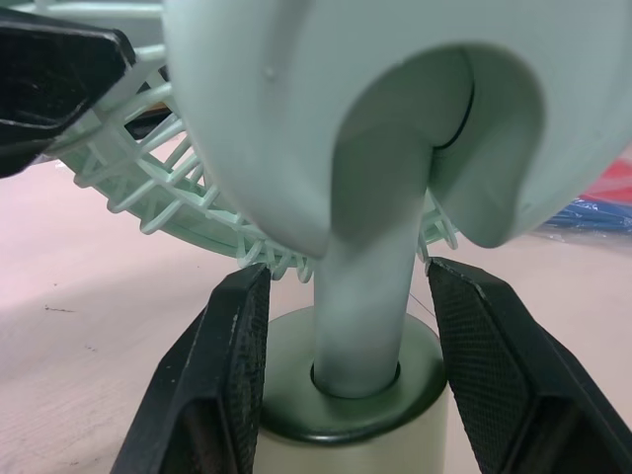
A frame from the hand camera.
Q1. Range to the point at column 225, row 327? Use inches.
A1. 2.6 in

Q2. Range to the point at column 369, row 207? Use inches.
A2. 2.7 in

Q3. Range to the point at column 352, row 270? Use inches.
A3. 2.9 in

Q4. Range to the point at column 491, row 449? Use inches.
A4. 2.7 in

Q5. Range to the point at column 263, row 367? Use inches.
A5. 3.4 in

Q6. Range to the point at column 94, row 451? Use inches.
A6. 7.8 in

